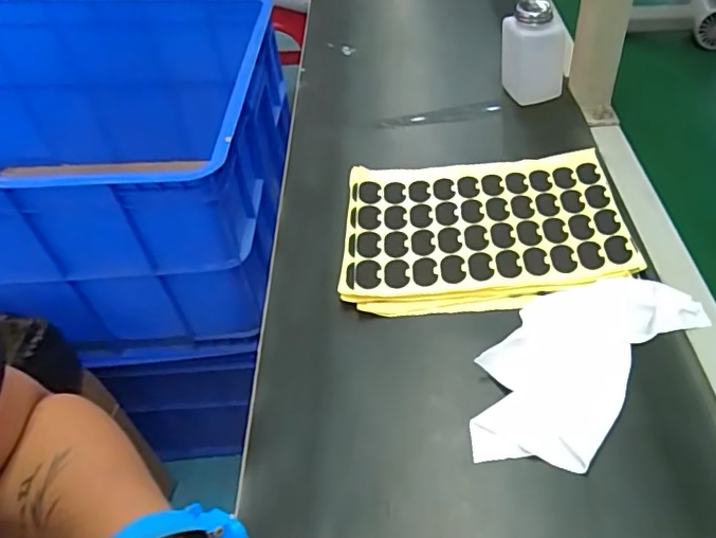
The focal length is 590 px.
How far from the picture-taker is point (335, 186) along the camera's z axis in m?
0.56

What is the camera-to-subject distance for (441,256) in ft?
1.54

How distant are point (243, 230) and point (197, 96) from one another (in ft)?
1.37

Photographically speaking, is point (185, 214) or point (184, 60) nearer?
point (185, 214)

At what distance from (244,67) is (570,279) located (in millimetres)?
610

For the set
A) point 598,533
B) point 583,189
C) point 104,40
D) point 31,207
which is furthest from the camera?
point 104,40

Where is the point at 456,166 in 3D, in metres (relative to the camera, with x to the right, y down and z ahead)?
(0.093, -0.095, 0.536)

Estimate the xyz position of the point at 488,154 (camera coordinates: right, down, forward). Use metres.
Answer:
(0.126, -0.110, 0.545)

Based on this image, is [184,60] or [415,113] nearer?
[415,113]

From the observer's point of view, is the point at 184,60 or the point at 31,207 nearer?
the point at 31,207

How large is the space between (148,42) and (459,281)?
0.86 metres

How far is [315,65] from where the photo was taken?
0.72m

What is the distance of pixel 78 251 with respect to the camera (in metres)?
0.80

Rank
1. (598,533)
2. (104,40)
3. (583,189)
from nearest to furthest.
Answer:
1. (598,533)
2. (583,189)
3. (104,40)

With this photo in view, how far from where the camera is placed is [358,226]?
50.2 cm

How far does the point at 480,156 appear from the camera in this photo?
21.47 inches

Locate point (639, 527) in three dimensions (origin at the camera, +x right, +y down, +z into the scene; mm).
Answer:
(157, 145, 311)

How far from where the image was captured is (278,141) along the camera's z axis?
107.4 centimetres

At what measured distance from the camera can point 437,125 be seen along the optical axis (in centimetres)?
60.8

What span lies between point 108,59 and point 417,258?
2.831ft

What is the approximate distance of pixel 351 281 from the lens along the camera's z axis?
464 millimetres

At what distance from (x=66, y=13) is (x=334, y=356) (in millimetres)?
913

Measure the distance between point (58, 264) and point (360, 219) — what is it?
47.1 centimetres
